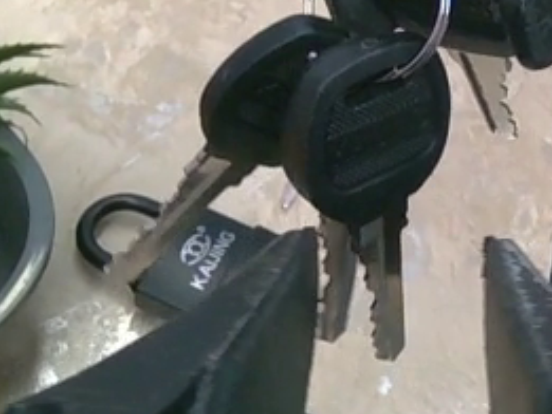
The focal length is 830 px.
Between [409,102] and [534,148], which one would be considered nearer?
[409,102]

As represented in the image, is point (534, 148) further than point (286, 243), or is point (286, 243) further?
point (534, 148)

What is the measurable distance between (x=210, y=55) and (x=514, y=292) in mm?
386

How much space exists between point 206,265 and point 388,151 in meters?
0.265

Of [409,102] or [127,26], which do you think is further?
[127,26]

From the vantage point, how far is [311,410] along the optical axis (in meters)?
0.379

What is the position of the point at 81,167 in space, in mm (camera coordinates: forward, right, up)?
(423, -91, 20)

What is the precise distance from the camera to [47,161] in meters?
0.421

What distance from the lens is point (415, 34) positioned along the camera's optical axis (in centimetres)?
11.6

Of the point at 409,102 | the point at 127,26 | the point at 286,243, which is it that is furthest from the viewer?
the point at 127,26

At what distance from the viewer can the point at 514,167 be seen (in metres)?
0.478

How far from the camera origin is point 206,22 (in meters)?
0.491

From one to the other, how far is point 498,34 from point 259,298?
4.8cm

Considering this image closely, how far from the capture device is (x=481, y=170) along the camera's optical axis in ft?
1.551

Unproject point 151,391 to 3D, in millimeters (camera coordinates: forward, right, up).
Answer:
(87, -12, -18)

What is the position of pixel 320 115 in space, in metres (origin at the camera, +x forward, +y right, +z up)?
(0.110, 0.006, 0.012)

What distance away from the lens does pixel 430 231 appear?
442mm

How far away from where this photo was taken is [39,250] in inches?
12.84

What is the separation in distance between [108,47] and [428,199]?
0.192 m

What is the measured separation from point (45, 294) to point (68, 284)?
10mm

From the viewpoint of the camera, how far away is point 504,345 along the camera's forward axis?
9.8cm

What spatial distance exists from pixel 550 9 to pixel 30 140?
0.359m

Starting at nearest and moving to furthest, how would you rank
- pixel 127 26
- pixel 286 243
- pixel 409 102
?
pixel 409 102 → pixel 286 243 → pixel 127 26
